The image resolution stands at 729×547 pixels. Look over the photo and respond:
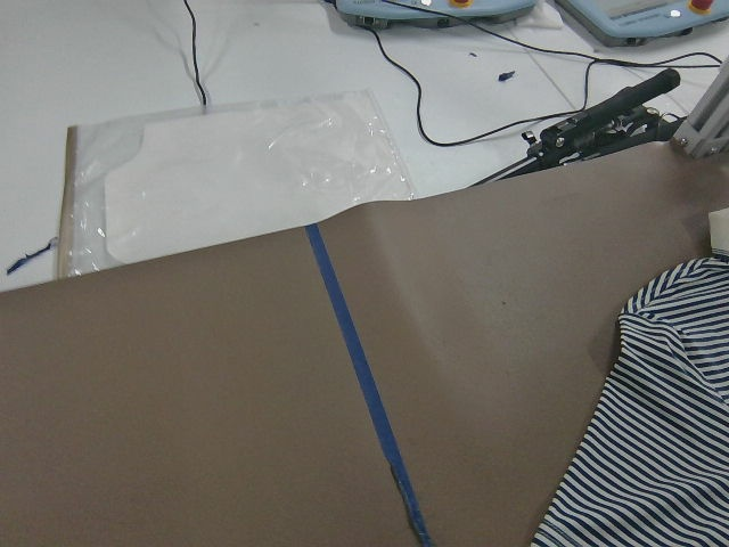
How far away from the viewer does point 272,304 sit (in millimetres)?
393

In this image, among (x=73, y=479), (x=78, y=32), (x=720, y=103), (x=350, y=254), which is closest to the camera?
(x=73, y=479)

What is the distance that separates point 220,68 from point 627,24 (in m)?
0.597

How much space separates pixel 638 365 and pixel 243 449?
0.275 metres

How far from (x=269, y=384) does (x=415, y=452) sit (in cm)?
10.7

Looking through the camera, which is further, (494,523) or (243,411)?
(243,411)

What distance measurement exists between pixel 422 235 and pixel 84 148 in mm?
418

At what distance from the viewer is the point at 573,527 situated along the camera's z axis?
0.320 metres

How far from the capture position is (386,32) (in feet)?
2.533

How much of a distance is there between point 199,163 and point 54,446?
35.9 centimetres

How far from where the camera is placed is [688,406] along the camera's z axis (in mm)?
363

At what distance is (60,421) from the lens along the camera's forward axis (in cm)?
33.8

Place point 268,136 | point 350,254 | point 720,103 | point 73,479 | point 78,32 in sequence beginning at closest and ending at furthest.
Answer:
point 73,479 < point 350,254 < point 720,103 < point 268,136 < point 78,32

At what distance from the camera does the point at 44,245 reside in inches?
20.83

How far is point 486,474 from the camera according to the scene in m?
0.337

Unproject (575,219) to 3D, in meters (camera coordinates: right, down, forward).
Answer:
(0.182, -0.050, 0.459)

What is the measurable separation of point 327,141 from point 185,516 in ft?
1.470

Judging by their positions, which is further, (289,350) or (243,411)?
(289,350)

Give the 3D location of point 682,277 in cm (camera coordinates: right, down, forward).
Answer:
(25.6, 0.1, 42.7)

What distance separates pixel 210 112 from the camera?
64.9cm

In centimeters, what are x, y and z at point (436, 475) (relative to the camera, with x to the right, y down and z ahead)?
(4.5, 12.6, 33.4)

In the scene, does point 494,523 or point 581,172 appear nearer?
point 494,523

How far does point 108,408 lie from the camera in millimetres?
344
